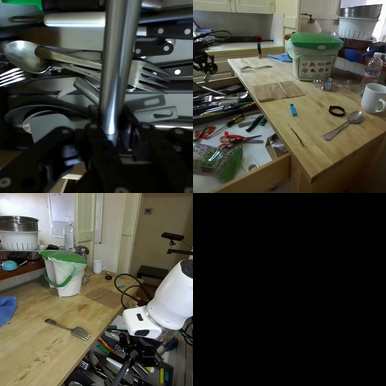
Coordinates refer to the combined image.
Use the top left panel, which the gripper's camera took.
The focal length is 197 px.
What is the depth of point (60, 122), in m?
0.366
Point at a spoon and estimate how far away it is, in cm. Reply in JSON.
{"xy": [23, 56], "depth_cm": 33.7}
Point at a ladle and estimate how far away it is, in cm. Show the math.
Position in the image: (118, 67)
Edges: (101, 69), (129, 72)
Span in pixels = sqrt((129 - 101)**2 + (72 - 69)**2) = 28 px
True span ~ 1.8 cm
Depth = focal length * true span / span in pixels = 197 * 1.8 / 28 = 12.7 cm
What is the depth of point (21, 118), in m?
0.399
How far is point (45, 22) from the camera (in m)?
0.320
